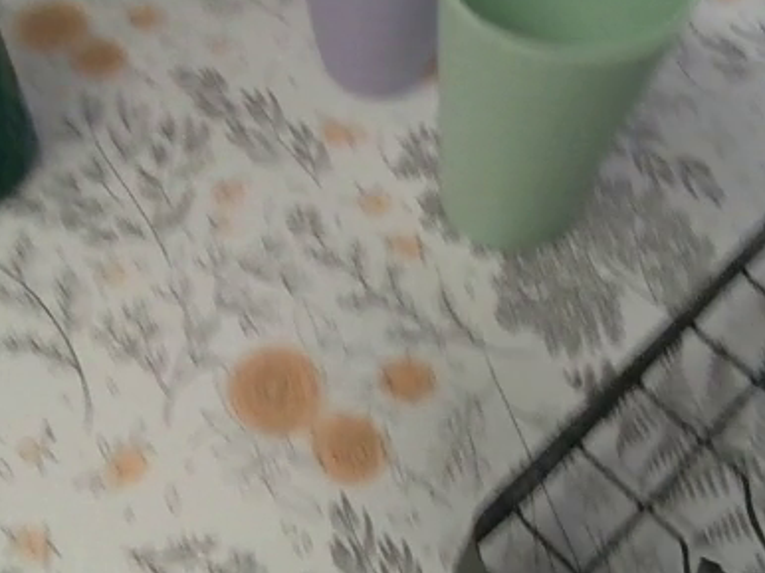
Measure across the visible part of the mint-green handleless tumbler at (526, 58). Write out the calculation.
True span ≈ 7.6 cm
Edge pixels: (438, 9), (626, 114)
Span in the image = √((626 − 438)² + (114 − 9)²) = 215 px
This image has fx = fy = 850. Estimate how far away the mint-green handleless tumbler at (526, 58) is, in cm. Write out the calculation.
Distance = focal length × true span ÷ span in the image = 850 × 7.6 ÷ 215 = 30.0 cm
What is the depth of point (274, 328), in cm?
37.0
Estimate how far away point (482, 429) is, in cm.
34.3
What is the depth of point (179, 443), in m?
0.346
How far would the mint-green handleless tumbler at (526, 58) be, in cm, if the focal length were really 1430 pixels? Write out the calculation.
Distance = focal length × true span ÷ span in the image = 1430 × 7.6 ÷ 215 = 50.5 cm
